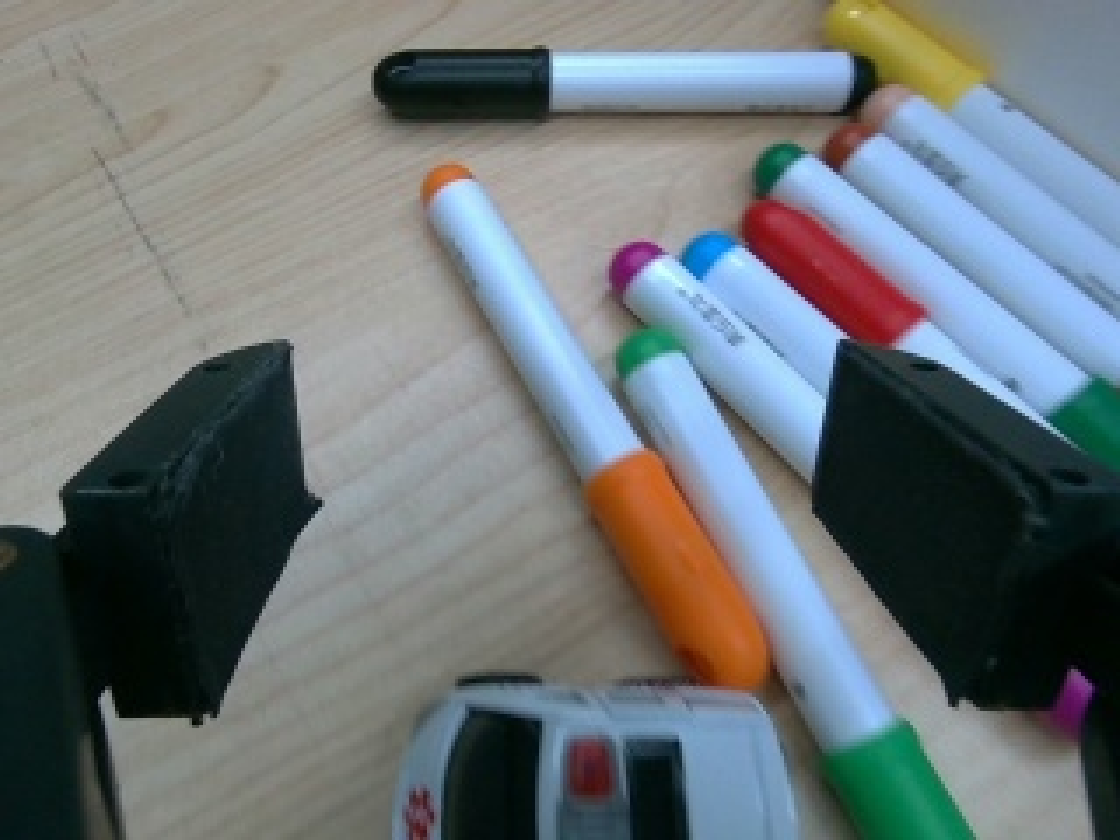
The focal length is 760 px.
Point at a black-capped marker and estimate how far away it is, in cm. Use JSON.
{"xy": [537, 82], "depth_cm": 19.9}
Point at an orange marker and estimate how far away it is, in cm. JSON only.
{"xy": [656, 533], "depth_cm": 14.5}
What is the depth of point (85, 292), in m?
0.18
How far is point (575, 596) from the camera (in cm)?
15.3
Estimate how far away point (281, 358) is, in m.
0.10
